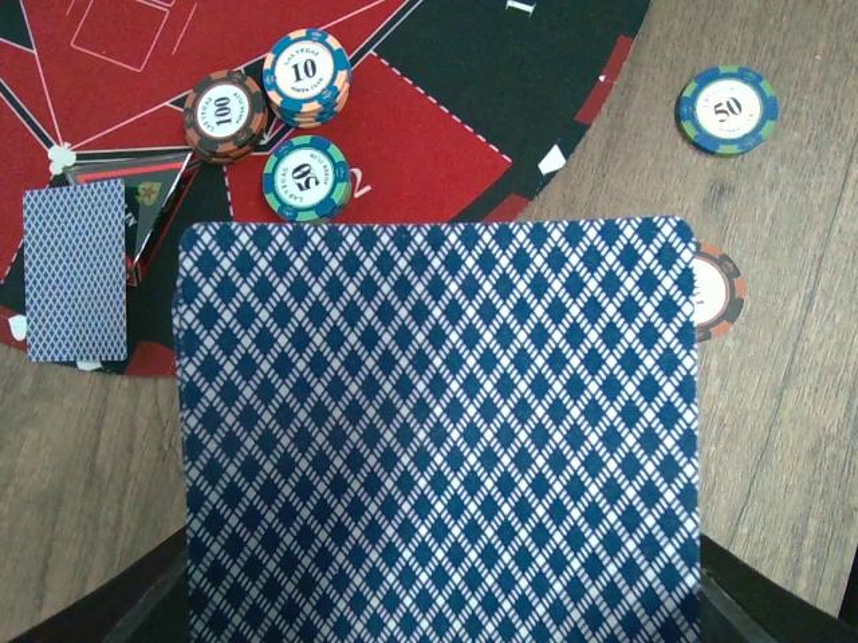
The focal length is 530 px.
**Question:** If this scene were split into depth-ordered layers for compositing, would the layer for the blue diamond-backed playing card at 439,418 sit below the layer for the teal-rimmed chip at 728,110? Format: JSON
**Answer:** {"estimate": "no"}

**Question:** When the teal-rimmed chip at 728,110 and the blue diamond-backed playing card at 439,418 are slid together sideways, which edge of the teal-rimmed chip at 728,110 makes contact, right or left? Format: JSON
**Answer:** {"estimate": "left"}

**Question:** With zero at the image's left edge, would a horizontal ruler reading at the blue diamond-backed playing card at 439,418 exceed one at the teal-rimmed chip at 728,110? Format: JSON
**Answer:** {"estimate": "no"}

